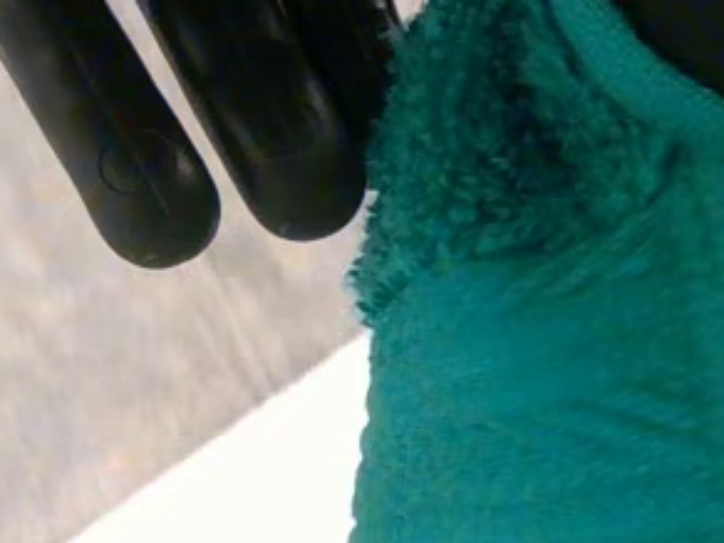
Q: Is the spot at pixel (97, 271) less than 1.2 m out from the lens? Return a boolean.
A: True
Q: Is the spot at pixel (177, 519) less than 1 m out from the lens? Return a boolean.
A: True
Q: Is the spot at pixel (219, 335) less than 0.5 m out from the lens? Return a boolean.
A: False
